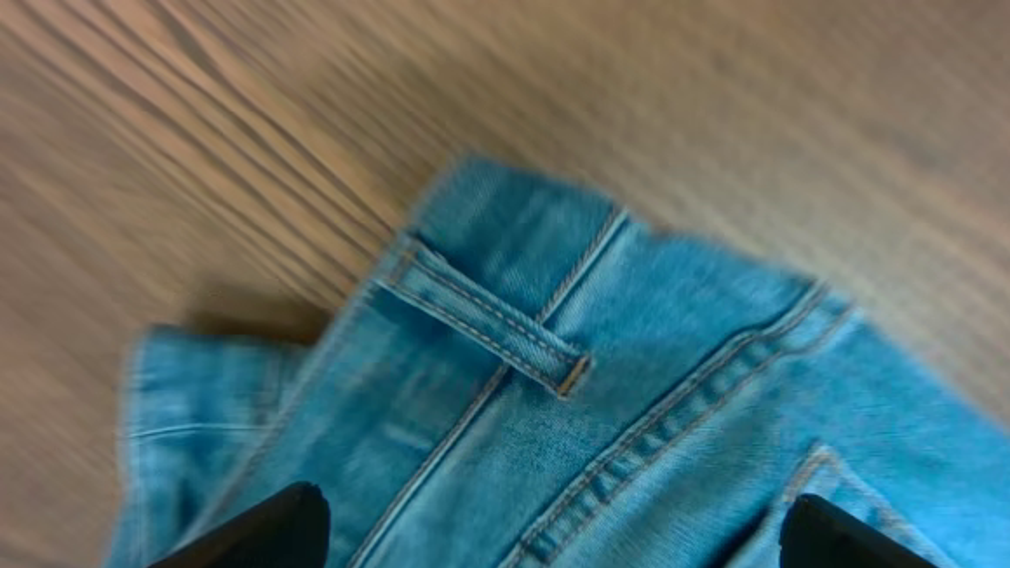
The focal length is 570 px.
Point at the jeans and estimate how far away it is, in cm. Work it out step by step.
Pixel: (575, 398)
Opposite edges: (127, 391), (948, 391)
Apparent size = 948 - 127 = 821 px
Physical size ≈ 26.8 cm
Distance = focal length · physical size / apparent size = 570 · 26.8 / 821 = 18.6 cm
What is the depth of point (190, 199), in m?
0.180
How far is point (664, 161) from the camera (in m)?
0.180
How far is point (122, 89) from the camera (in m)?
0.178
